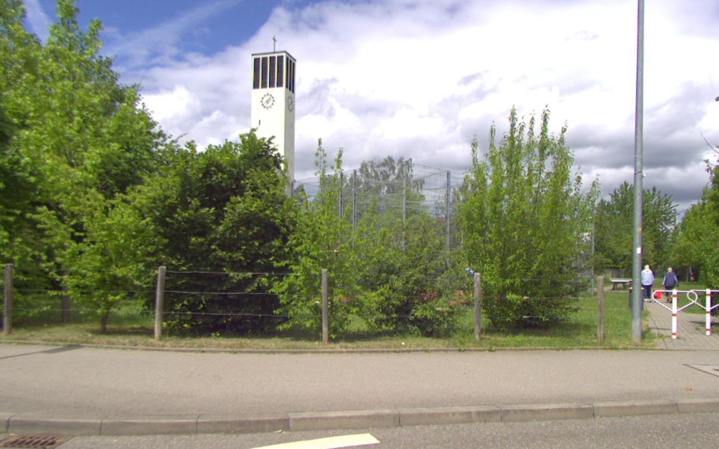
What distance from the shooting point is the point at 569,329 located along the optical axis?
10.5 metres

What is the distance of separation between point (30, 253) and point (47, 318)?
2104 millimetres

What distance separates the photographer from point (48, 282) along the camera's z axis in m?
10.2

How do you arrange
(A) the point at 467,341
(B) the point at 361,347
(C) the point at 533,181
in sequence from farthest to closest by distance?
(C) the point at 533,181 > (A) the point at 467,341 > (B) the point at 361,347

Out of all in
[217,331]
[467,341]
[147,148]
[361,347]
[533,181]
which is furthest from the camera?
[147,148]

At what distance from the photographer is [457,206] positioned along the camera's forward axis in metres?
9.66

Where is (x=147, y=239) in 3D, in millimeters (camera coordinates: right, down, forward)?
(-3417, 240, 8963)

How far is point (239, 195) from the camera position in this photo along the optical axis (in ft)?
30.0

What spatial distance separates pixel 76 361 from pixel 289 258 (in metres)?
3.34

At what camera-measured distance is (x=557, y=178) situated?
348 inches

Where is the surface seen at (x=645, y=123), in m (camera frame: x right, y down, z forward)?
(4.90, -1.65, 9.59)

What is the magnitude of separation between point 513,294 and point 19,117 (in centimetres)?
1038

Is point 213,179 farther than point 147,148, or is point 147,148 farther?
point 147,148

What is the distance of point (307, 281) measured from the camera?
8.54 metres

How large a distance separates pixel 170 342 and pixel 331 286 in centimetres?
245

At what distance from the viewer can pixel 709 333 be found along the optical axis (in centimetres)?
1099

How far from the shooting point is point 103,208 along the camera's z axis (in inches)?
348

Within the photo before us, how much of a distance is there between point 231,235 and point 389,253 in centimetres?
287

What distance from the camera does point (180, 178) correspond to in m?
8.32

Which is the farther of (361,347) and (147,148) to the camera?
(147,148)

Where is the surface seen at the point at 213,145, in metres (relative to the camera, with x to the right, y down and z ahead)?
(-2.49, -1.29, 9.56)

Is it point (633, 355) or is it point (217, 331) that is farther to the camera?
point (217, 331)

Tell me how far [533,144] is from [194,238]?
5.89m
